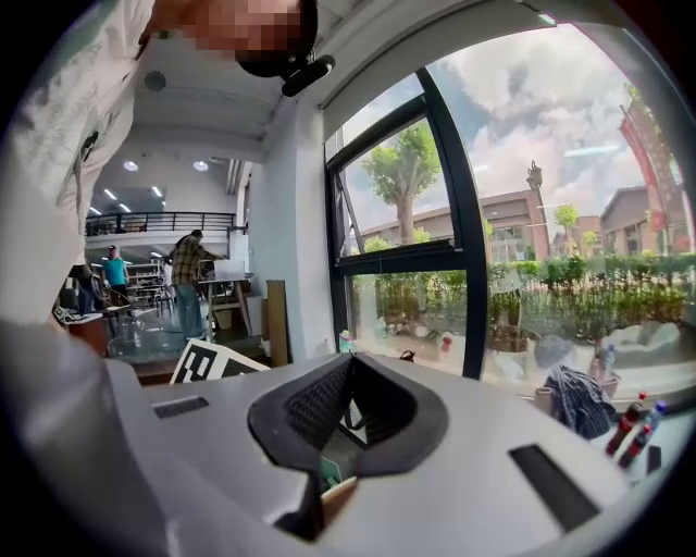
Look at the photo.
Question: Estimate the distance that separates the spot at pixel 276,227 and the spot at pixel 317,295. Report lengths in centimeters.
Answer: 74.3 centimeters.

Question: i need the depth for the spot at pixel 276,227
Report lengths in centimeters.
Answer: 135.2 centimeters.

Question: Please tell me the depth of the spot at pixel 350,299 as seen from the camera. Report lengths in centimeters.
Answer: 129.4 centimeters.

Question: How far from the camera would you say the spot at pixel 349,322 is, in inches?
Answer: 50.2 inches.

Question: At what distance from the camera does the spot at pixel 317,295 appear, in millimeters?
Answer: 1119 millimeters.

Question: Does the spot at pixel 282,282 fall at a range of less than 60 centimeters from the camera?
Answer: No.

